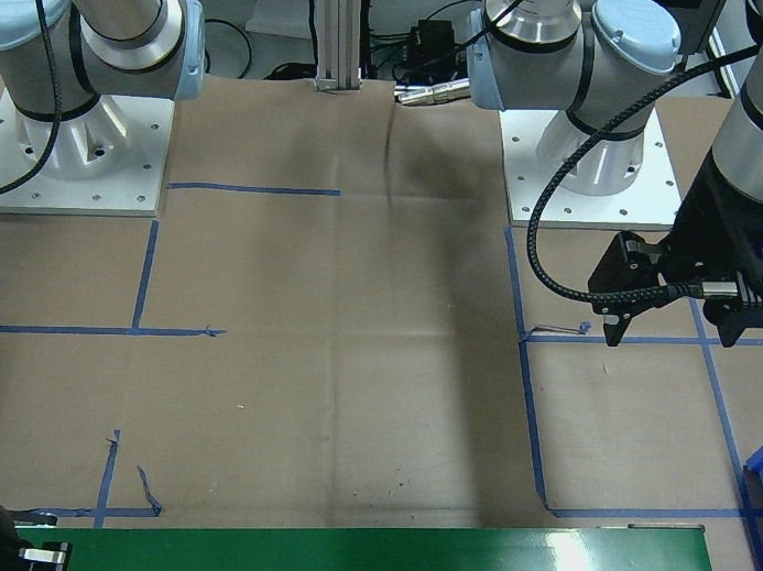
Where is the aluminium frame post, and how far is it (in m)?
(339, 19), 1.089 m
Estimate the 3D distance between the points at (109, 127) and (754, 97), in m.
0.889
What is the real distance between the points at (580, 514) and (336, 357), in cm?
34.8
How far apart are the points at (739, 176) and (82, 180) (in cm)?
90.1
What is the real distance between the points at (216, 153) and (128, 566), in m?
0.641
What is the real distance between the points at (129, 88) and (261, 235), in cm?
23.8
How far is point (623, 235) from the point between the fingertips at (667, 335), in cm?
12.0
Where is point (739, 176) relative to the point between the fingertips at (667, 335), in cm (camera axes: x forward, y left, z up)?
-16.5, 1.9, 7.6
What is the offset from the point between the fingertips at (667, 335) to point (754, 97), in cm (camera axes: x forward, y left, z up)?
-19.2, 2.3, 11.1
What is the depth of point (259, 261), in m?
1.028
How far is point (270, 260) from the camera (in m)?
1.031
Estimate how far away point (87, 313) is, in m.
0.978
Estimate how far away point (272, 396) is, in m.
0.929
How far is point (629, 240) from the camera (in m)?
0.511
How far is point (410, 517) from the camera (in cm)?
85.6
